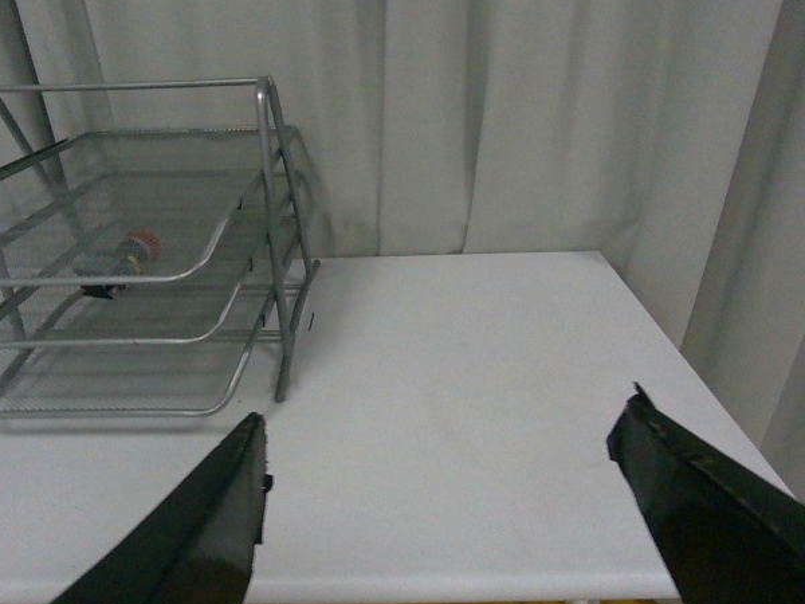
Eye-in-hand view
Question: Do I correct left or right to get aligned with the rack located at (122, 262)?
Answer: left

Question: Tell me the along-axis distance from the gripper's tips to the rack located at (122, 262).
Answer: 31.8 cm

